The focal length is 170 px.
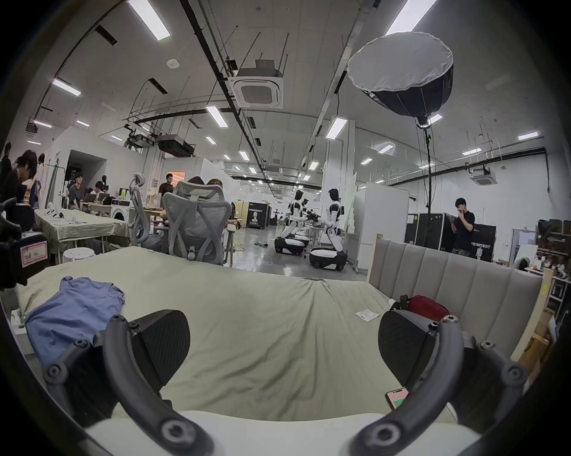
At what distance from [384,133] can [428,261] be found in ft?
23.796

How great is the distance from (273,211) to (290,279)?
6594mm

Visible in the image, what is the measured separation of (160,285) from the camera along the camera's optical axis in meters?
0.648

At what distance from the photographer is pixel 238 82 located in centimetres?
226.7

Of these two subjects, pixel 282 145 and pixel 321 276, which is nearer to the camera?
pixel 321 276

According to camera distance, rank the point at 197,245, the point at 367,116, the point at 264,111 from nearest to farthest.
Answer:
the point at 197,245 → the point at 367,116 → the point at 264,111

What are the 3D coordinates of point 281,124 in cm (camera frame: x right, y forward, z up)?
(-15.9, 624.5, 436.7)

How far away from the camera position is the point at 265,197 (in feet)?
25.128

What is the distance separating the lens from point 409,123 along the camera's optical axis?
4.234 meters

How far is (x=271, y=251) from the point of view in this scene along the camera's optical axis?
13.182 ft

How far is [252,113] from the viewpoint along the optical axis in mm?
5830

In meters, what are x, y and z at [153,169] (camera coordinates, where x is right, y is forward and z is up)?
(-5.691, 5.530, 2.520)

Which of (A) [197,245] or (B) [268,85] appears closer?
(A) [197,245]

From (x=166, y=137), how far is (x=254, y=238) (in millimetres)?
5251

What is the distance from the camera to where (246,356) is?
0.384 m

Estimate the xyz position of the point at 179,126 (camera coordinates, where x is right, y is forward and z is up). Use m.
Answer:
(-4.522, 5.430, 4.352)

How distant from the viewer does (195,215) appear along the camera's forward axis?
1.031 meters

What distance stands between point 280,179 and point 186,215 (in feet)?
23.745

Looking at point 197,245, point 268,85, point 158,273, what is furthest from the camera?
point 268,85

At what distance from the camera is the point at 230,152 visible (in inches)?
286.46

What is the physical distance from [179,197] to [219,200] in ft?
0.898

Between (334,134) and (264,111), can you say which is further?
(264,111)

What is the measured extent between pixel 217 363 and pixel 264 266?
8.134 ft
